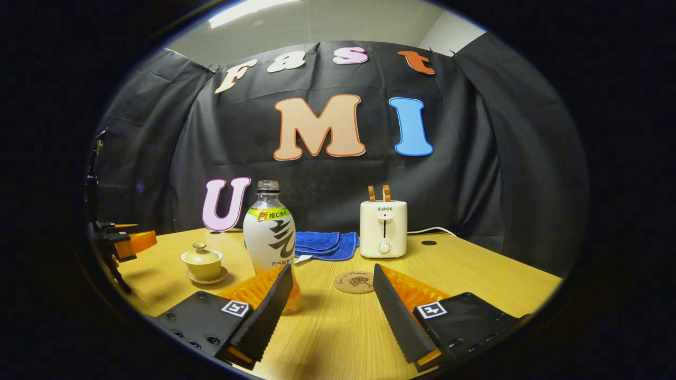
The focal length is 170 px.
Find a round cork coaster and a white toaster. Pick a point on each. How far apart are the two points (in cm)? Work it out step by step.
Round cork coaster: at (354, 282), depth ~ 29.8 cm
White toaster: at (383, 228), depth ~ 41.5 cm
Difference across the image ~ 13.1 cm
Depth difference = 41.5 - 29.8 = 11.7 cm
Straight-line distance = sqrt(difference across the image**2 + depth difference**2) = sqrt(13.1**2 + 11.7**2) = 17.6 cm
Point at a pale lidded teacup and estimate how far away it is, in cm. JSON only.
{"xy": [202, 262], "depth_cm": 20.3}
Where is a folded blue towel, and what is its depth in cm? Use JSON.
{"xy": [322, 243], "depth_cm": 52.1}
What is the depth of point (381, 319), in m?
0.176
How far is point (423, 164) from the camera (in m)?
0.726
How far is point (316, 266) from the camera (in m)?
0.388
